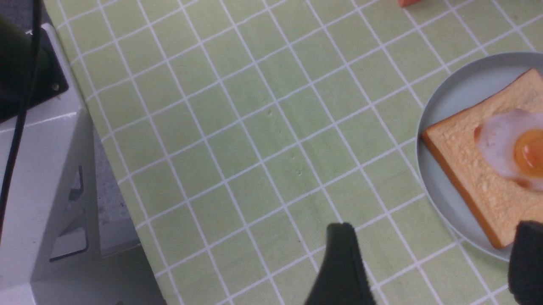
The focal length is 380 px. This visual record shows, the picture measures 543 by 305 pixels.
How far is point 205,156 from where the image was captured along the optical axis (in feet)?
1.22

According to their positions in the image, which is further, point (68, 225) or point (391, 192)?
point (68, 225)

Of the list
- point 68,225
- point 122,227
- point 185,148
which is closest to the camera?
point 185,148

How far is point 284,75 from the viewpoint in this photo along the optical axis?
0.39 meters

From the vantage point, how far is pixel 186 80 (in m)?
0.39

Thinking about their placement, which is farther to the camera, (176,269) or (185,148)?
(185,148)

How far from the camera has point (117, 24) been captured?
1.377 ft

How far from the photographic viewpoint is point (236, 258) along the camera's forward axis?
0.34 m

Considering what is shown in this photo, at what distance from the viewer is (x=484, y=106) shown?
33.7 centimetres

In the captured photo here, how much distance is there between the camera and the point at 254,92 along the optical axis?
0.38 metres

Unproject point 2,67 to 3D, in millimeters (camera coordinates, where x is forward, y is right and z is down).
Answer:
(352, -254, -85)

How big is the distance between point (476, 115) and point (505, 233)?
101 mm

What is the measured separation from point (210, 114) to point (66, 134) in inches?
5.83

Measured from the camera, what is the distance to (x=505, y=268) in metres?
0.32

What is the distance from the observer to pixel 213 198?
36.0cm

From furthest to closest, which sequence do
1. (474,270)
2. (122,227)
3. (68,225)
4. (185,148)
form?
(122,227)
(68,225)
(185,148)
(474,270)

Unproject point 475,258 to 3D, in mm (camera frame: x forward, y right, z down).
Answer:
(326, 165, 84)

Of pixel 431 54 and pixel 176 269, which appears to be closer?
pixel 176 269

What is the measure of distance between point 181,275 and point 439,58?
1.040ft

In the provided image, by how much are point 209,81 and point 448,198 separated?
0.828 ft

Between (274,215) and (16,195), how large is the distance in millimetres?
262

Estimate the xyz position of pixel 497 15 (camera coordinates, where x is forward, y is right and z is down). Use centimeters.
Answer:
(37.9, 21.4, -14.2)

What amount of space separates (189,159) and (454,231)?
0.25 m
